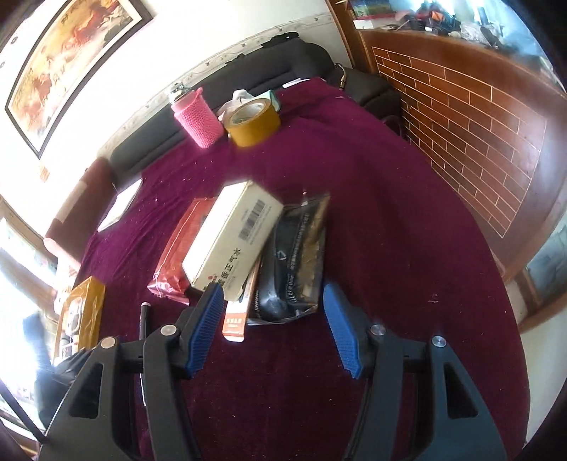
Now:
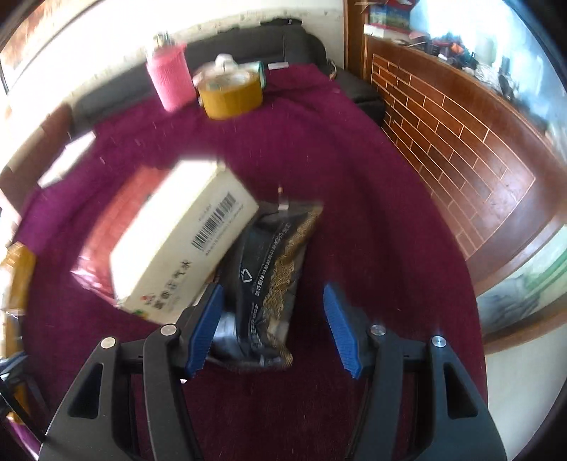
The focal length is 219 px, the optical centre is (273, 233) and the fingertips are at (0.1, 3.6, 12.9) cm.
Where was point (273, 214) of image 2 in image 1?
[295, 209]
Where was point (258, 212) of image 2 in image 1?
[283, 210]
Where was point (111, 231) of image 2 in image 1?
[178, 248]
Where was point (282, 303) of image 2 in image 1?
[313, 273]
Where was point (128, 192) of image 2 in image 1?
[186, 218]
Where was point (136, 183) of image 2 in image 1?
[191, 210]
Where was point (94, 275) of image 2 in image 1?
[167, 283]
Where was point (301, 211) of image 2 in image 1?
[315, 203]
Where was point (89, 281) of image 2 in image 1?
[163, 289]
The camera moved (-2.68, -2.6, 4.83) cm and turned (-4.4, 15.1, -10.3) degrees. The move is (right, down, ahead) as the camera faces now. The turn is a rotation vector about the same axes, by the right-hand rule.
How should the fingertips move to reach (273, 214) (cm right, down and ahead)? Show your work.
Same point in image 1: (295, 209)
Lens distortion: small
Without the rotation = (295, 209) rotated by (4.4, -15.1, 10.3) degrees = (243, 191)
Parallax in x = 243 − 273 = -30 px
Pixels from centre = 243 − 273 = -30 px
Depth = (focal length × move right − pixels from centre × move ahead) ÷ parallax = (219 × (-2.68) − (-30) × 4.83) ÷ (-30) = (-586.92 − (-144.9)) ÷ (-30) = -442.02 ÷ (-30) = 14.7 cm
Right of the camera = (x − centre x) × depth ÷ focal length = (273 − 273) × 14.7 ÷ 219 = 0.0 cm
Down from the camera = (y − centre y) × depth ÷ focal length = (214 − 233) × 14.7 ÷ 219 = -1.3 cm
From the fingertips = (right, down, depth) − fingertips = (0.0, -1.3, 14.7) − (0.1, 3.6, 12.9) = (-0.1, -4.9, 1.8) cm
Between the fingers? no
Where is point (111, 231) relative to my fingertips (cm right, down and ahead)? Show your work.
Same point in image 1: (178, 248)
Lens distortion: noticeable, but triangulation still works here
Without the rotation = (178, 248) rotated by (4.4, -15.1, 10.3) degrees = (99, 206)
Parallax in y = 206 − 231 = -25 px
Pixels from centre = 206 − 233 = -27 px
Depth = (focal length × move down − pixels from centre × move ahead) ÷ parallax = (219 × (-2.6) − (-27) × 4.83) ÷ (-25) = (-569.4 − (-130.41)) ÷ (-25) = -438.99 ÷ (-25) = 17.6 cm
Right of the camera ≈ -16.3 cm
Down from the camera ≈ -0.2 cm
From the fingertips = (right, down, depth) − fingertips = (-16.3, -0.2, 17.6) − (0.1, 3.6, 12.9) = (-16.4, -3.8, 4.7) cm
Between the fingers? no
